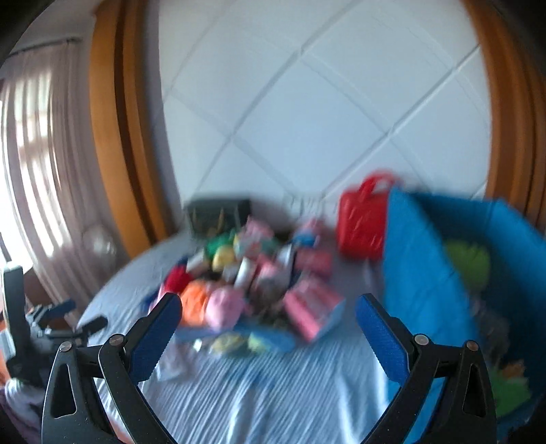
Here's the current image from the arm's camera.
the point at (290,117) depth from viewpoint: 0.662 m
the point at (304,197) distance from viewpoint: 0.791 m
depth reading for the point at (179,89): 0.712 m
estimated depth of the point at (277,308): 0.481 m
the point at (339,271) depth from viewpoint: 0.641 m
